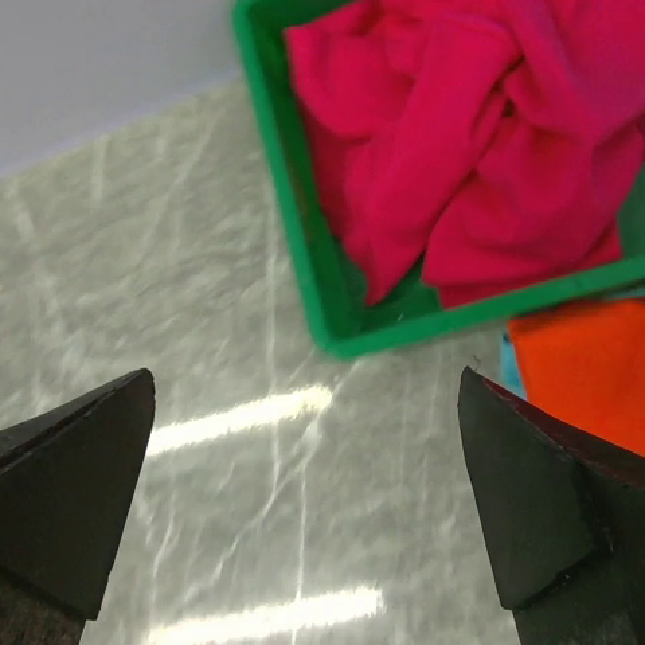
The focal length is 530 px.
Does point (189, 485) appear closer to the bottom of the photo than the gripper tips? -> Yes.
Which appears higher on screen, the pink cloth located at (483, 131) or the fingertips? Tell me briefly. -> The pink cloth located at (483, 131) is higher in the shot.
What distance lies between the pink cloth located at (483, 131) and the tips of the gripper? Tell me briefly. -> Around 19.7 cm to the pink cloth located at (483, 131).
